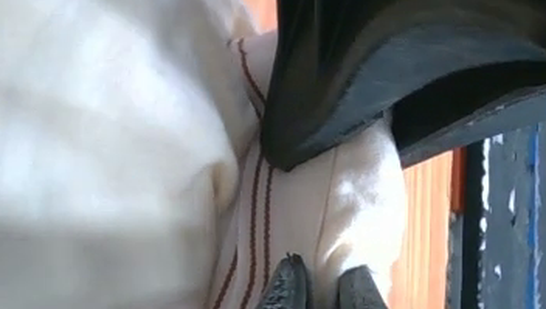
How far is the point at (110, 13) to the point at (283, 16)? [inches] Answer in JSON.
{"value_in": 1.4}

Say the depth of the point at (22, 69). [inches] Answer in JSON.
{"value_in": 5.1}

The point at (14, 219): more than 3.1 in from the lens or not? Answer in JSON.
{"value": true}

